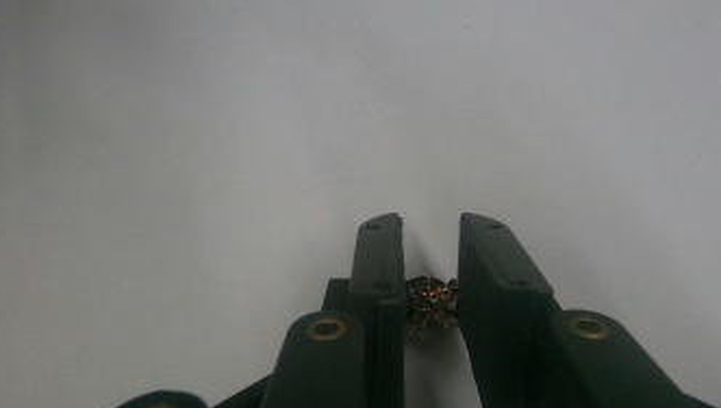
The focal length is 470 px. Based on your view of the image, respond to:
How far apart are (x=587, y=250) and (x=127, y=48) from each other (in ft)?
0.50

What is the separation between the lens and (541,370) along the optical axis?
0.216 feet

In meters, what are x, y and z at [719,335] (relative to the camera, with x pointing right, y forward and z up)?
(0.086, 0.107, -0.031)

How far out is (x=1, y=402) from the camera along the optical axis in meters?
0.10

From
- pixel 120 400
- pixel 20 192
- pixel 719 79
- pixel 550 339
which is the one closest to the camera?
pixel 550 339

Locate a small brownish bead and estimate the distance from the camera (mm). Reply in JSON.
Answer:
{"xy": [431, 302], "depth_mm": 91}

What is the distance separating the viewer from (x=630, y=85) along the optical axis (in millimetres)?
149

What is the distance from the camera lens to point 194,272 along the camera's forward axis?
11.7 centimetres

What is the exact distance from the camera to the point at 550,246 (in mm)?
120

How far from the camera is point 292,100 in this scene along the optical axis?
0.480ft

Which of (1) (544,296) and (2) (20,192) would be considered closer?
(1) (544,296)

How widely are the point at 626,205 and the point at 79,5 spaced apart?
189 mm

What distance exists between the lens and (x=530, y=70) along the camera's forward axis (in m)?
0.15

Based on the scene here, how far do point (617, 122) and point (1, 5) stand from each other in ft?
0.68

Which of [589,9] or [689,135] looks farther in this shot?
[589,9]

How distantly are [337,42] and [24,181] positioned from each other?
10.0 centimetres

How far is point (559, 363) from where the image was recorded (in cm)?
5.9

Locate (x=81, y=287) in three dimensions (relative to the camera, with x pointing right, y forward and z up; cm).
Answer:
(-6.7, 11.5, -2.0)
